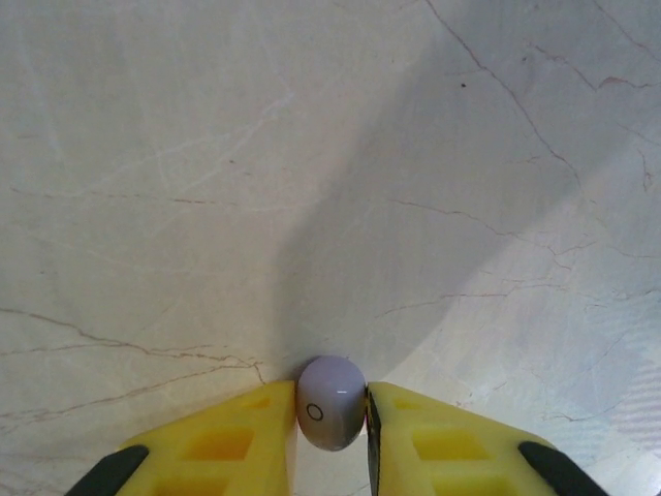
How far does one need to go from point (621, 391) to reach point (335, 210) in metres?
0.22

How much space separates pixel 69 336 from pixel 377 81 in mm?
70

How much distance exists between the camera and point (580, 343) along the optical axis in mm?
165

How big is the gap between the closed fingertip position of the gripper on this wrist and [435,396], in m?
0.05

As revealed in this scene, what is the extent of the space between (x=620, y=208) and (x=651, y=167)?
0.062ft

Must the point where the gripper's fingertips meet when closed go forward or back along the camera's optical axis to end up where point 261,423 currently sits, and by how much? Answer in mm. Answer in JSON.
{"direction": "back", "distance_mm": 22}

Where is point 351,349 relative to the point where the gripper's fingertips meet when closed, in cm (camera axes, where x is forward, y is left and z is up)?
(0.6, -0.5, 1.1)

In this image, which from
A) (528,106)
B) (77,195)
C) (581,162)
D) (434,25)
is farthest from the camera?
(581,162)

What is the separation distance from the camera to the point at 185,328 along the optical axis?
0.07 metres

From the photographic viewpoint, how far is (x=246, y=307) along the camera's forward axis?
80 mm

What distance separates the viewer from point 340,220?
0.08 m

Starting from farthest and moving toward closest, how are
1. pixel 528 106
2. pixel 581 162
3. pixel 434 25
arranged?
pixel 581 162 → pixel 528 106 → pixel 434 25

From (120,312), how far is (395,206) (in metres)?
0.06

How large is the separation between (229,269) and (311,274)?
0.058 ft

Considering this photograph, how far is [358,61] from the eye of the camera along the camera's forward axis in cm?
7.4

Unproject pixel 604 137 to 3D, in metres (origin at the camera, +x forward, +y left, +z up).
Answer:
(0.123, -0.085, 0.034)

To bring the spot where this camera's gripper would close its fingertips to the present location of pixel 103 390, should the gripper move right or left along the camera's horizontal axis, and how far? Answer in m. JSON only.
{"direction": "left", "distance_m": 0.041}

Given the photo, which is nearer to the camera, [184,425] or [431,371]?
[184,425]

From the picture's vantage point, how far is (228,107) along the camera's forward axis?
6.6 centimetres

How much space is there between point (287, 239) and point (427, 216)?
0.118 feet

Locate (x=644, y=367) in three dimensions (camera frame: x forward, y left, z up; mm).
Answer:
(217, -172, -64)

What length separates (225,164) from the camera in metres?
0.07

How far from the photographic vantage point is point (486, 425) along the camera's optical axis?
69mm

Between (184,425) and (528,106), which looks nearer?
(184,425)

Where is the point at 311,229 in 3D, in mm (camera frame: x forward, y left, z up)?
(82, 3, 4)

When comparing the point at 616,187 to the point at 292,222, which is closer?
the point at 292,222

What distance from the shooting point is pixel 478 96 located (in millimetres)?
92
